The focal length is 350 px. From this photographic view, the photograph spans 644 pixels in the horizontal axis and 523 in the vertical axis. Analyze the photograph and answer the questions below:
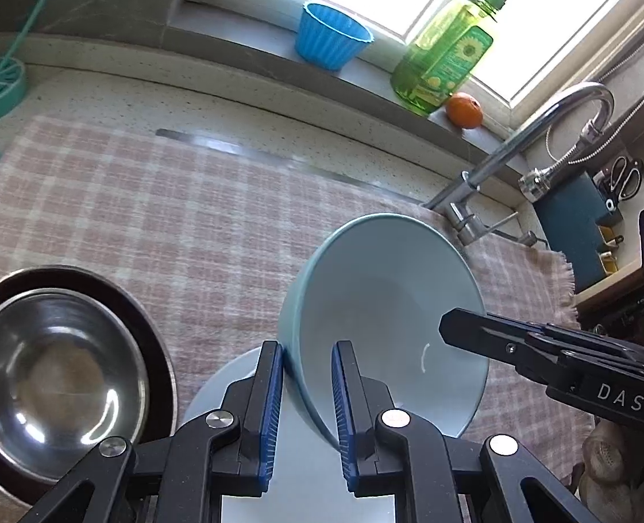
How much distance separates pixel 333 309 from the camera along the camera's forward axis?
6.07 inches

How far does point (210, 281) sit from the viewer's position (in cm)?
28.2

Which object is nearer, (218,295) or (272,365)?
(272,365)

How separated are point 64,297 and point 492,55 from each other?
810 mm

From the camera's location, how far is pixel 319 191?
1.310ft

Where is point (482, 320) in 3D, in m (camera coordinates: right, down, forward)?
(0.076, 0.028, 0.152)

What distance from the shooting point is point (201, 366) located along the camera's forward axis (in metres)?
0.25

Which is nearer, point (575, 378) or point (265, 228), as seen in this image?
point (575, 378)

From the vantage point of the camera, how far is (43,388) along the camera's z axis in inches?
6.45

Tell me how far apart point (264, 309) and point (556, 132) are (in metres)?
0.77

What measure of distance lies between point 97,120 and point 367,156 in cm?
39.6

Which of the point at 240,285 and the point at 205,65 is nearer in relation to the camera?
the point at 240,285

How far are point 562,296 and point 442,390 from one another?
590 millimetres

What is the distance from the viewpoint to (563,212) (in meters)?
0.65

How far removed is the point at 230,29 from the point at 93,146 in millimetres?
260

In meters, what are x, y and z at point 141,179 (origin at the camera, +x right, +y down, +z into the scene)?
(-0.169, -0.077, 0.292)

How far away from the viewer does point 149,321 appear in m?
0.18

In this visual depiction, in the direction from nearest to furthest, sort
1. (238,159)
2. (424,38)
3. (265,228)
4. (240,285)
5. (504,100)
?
(240,285), (265,228), (238,159), (424,38), (504,100)

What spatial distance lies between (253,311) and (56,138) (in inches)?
10.51

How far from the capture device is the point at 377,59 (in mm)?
537

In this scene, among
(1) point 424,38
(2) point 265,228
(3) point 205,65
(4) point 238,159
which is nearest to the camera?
(2) point 265,228

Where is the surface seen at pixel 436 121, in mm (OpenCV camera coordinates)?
(196, -238, 544)

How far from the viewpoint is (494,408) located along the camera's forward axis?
0.38m
